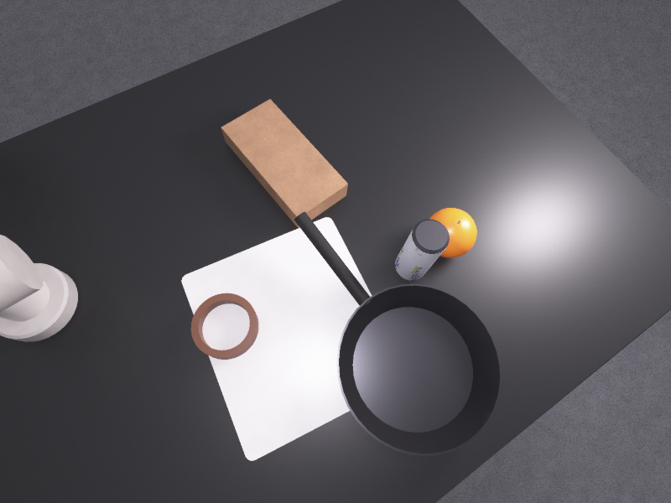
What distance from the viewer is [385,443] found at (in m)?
0.55

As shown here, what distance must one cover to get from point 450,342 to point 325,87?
1.782ft

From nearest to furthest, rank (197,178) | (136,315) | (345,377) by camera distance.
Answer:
(345,377) < (136,315) < (197,178)

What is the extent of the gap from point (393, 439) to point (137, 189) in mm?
585

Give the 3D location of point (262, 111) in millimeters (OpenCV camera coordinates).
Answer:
(-131, -254, 737)

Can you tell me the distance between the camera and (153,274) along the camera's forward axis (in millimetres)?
662

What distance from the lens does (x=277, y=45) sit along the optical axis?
2.796 feet

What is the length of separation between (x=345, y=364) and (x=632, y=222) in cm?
58.9

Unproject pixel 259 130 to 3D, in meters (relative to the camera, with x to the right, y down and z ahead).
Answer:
(-0.134, -0.214, 0.721)

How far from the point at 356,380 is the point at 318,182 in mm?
326

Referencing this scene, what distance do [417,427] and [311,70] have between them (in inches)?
27.14

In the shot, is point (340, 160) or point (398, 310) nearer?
point (398, 310)

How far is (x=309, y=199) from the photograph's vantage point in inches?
26.64

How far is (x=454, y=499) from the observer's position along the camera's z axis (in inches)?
55.27

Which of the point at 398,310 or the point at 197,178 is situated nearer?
the point at 398,310

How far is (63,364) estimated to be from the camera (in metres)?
0.61

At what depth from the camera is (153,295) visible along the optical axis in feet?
2.13

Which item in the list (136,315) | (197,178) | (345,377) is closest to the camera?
(345,377)

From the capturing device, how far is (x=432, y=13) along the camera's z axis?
35.80 inches

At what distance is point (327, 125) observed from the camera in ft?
2.58

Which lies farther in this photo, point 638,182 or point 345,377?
point 638,182

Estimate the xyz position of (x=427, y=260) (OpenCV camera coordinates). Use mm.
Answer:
(131, 13, 583)

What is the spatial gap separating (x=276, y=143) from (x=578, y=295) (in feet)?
1.89
